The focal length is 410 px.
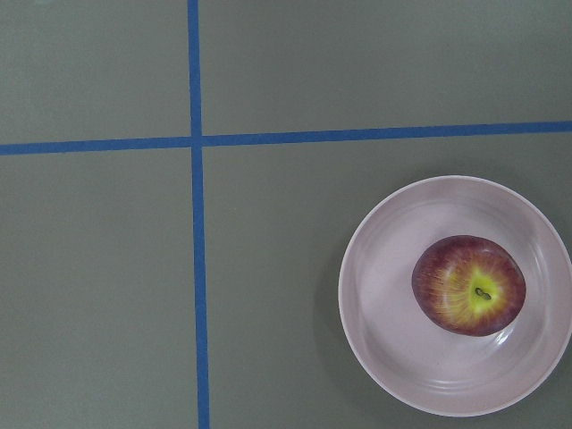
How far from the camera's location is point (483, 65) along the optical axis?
1.273ft

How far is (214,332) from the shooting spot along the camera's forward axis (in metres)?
0.375

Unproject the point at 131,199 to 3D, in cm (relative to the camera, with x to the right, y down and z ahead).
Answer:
(-14.3, -1.5, 38.4)

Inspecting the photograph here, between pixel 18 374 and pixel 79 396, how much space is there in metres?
0.060

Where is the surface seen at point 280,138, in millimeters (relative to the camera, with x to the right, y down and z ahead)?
(-5, -73, 386)

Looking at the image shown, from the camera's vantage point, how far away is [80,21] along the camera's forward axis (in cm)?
39.5

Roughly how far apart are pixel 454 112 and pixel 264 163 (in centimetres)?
18.2

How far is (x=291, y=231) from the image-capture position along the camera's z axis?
0.380 m

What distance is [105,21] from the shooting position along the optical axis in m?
0.395

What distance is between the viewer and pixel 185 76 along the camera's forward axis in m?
0.391

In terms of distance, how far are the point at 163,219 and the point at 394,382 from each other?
25.0 centimetres

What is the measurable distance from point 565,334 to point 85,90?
480 millimetres

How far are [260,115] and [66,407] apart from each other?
1.047 feet

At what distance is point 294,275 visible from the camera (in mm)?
378

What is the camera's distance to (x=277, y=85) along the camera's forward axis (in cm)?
38.9

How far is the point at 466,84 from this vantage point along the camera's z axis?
387 millimetres

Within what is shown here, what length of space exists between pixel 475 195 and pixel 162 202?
0.923 ft

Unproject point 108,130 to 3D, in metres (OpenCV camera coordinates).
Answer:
(-0.166, -0.080, 0.388)
